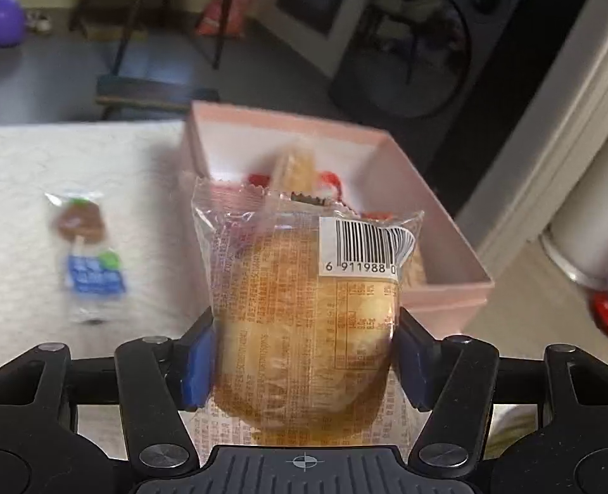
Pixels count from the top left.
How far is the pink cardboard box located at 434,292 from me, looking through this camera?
around 29cm
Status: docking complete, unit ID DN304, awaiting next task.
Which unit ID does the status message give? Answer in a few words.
DN304
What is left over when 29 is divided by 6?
Dividing 29 by 6 leaves a remainder of 5.
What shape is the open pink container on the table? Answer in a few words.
A rectangular box
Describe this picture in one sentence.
A black gripper holds a wrapped bread-like snack above a white table, with an open pink box behind it and a small wrapped item off to the left.
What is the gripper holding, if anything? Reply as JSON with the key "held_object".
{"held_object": "bread-like snack in a clear printed wrapper"}
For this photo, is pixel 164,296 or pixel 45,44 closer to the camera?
pixel 164,296
